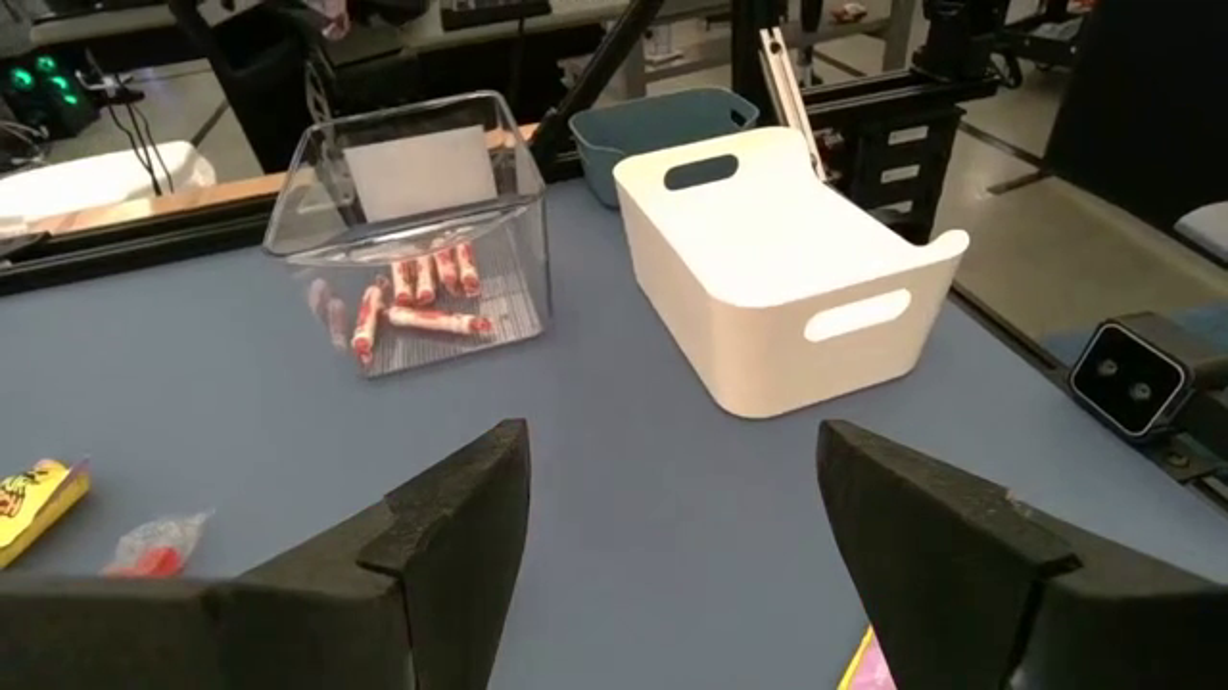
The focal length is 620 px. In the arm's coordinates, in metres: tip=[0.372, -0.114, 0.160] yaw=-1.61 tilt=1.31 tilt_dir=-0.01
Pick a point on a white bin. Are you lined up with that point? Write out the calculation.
White bin: pixel (778, 269)
Going straight down, the gripper lands: below the picture
Offset right in the picture: about 0.088 m
Offset up in the picture: about 0.312 m
Picture right, in the arm's axes = (cos(yaw), sin(yaw)) = (cos(-1.61), sin(-1.61)) = (-0.039, -0.999)
Picture up, in the arm's axes = (-sin(yaw), cos(yaw)) = (0.999, -0.039)
Move = offset right * picture right + offset up * picture up = 0.088 * (-0.039, -0.999) + 0.312 * (0.999, -0.039) = (0.308, -0.100) m
New position = tip + move = (0.372, -0.114) + (0.308, -0.100) = (0.680, -0.214) m
Length of the move = sqrt(0.308^2 + (-0.100)^2) = 0.324 m
Lined up (within 0.02 m)? 0.324 >= 0.02, so no
